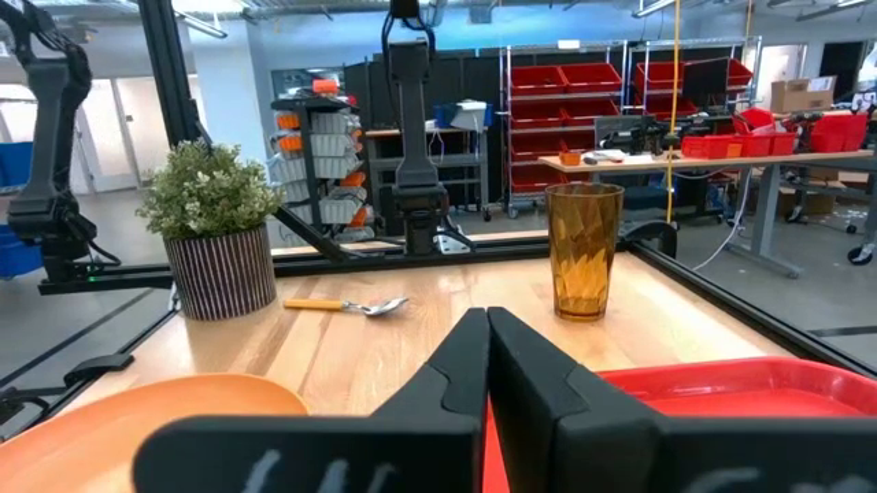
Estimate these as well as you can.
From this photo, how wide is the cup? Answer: 72 mm
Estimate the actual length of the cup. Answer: 166 mm
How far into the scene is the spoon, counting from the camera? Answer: 602 mm
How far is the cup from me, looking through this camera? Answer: 493 mm
